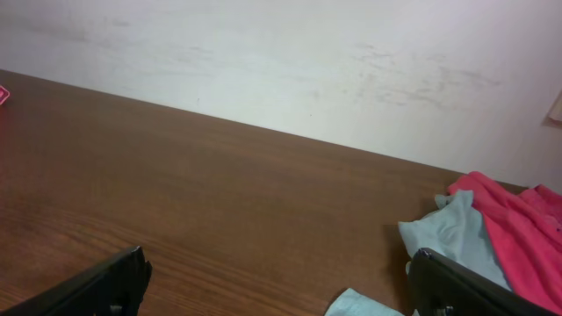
[request] Can you tell how far the grey-blue at pixel (451, 241) is from the camera? Roughly is fine. Don't use digits.
[reply] thirty-four centimetres
[request] Estimate how far from the lens the spot at (329, 75) is. Roughly is fine. Don't use digits.
[reply] fifty-seven centimetres
[request] Could you figure out which of the spot at (349, 39) and the spot at (298, 222) is farther away?
[reply] the spot at (349, 39)
